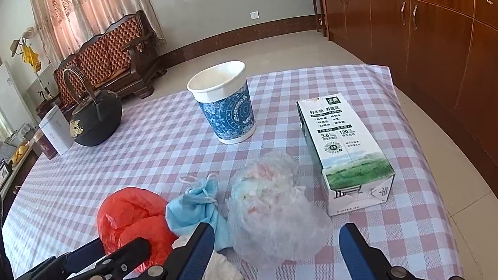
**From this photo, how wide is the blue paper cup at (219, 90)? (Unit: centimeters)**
Around 5.6 cm

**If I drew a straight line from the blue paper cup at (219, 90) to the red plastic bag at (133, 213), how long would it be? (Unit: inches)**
Around 5.6 in

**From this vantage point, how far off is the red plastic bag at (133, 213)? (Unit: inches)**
Around 6.5 in

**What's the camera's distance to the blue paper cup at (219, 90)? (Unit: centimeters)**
Around 20.6 cm

